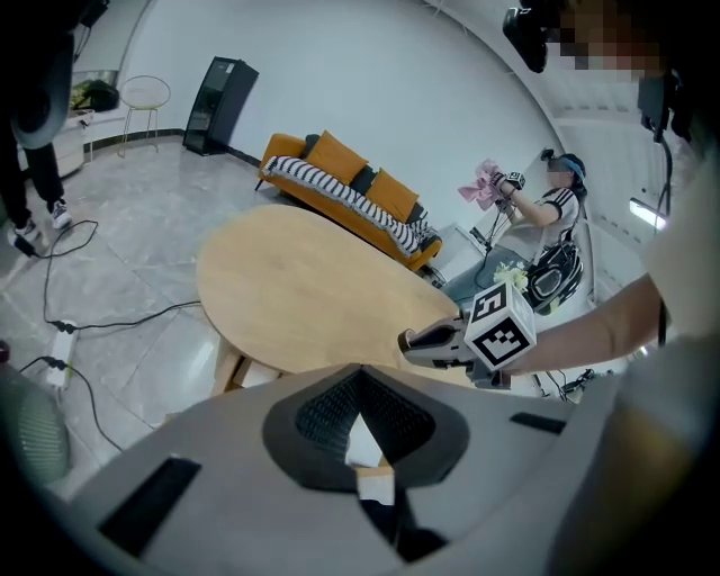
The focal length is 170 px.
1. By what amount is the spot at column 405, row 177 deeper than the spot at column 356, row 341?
about 1.372 m
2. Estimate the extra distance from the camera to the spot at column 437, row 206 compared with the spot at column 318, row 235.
about 1.376 m
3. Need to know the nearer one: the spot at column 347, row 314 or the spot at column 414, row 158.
the spot at column 347, row 314
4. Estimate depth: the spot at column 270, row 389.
about 0.072 m
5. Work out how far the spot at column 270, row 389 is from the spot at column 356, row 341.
about 0.235 m
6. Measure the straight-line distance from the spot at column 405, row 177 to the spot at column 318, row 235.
about 1.726 m
